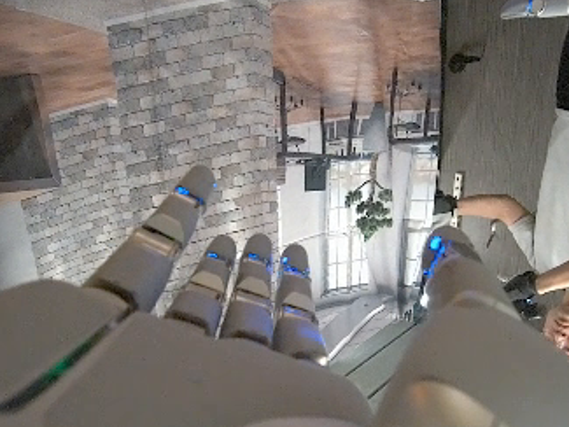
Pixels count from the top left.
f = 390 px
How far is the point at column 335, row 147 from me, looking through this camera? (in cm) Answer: About 86.1 centimeters
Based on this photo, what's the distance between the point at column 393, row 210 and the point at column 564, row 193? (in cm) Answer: About 51.9 centimeters
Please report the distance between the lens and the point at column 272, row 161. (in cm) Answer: About 75.9 centimeters
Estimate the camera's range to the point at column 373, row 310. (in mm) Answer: About 1057 millimeters
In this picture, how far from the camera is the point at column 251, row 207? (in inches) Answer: About 29.1 inches
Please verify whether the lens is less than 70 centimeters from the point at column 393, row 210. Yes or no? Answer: No
